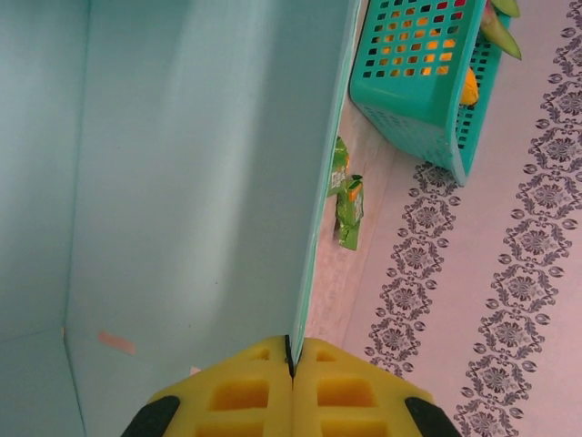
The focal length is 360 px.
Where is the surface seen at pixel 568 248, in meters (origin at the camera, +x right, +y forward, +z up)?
(0.334, 0.426, -0.031)

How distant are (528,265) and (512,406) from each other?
17.4cm

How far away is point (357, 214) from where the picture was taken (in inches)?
15.36

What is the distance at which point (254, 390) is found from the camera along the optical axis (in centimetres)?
7.1

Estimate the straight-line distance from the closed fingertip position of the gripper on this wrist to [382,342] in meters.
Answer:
0.457

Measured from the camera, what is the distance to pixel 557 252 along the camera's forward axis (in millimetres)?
430

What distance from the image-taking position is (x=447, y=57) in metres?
0.271

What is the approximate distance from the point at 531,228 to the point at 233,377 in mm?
489

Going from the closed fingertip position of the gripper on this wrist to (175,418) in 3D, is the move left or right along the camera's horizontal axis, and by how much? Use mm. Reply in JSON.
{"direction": "left", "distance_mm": 19}

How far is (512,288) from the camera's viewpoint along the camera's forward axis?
44.8cm

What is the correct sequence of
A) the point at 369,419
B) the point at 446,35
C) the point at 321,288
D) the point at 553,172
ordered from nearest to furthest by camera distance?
the point at 369,419, the point at 446,35, the point at 321,288, the point at 553,172

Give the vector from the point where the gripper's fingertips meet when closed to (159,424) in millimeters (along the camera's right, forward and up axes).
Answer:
(-21, -38, 4)

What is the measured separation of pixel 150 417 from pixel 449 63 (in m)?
0.297

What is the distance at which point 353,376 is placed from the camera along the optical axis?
7.0cm

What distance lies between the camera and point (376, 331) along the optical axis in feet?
1.693

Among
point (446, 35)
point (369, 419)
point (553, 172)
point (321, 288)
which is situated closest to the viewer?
point (369, 419)

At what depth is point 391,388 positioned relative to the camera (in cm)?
6.5

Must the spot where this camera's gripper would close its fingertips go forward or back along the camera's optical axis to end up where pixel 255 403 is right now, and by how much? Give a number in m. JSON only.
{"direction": "back", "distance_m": 0.022}

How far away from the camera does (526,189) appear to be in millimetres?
452

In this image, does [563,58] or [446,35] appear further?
[563,58]

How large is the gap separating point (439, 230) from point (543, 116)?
0.191 m

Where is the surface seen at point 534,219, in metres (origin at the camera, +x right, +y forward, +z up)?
(0.305, 0.445, 0.003)

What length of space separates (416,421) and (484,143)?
50.6 centimetres

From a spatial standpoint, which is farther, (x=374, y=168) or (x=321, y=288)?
(x=374, y=168)

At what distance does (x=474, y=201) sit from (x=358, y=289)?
20.1 centimetres

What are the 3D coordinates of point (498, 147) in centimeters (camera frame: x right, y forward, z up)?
(27.5, 47.0, 9.9)
